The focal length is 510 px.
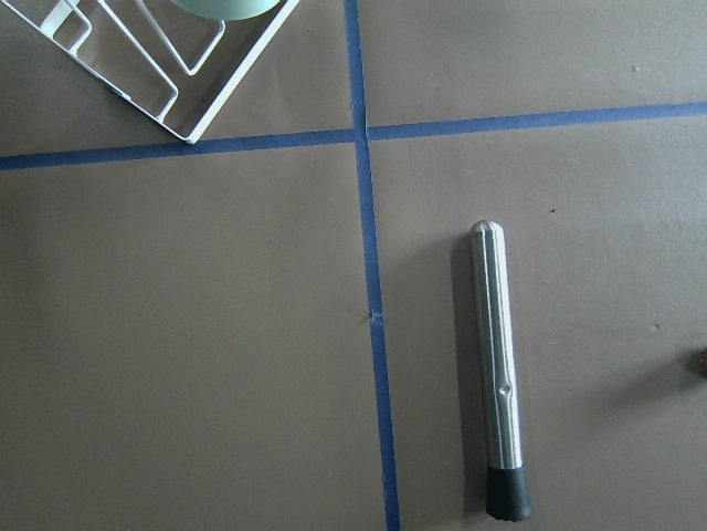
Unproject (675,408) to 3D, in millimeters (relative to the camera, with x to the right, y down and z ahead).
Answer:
(239, 104, 380)

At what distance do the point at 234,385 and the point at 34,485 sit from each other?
162 mm

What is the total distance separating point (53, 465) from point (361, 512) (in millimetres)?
226

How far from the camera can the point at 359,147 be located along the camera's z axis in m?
0.375

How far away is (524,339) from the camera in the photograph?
37.8 cm

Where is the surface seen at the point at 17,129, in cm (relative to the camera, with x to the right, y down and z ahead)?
(-24.3, -10.0, 36.9)

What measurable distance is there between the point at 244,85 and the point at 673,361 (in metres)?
0.375

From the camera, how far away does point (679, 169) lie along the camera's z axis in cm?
37.9

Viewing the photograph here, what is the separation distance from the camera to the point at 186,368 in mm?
373

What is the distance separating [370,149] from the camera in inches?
14.77

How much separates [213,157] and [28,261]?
153mm

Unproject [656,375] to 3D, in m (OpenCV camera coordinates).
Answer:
(0.224, 0.079, 0.380)

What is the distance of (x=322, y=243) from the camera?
37.5 cm

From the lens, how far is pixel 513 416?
0.358m

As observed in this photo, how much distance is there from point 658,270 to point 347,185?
239 mm

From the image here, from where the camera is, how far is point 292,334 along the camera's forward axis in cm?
37.4

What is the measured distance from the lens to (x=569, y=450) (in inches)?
14.93

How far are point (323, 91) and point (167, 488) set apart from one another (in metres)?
0.310
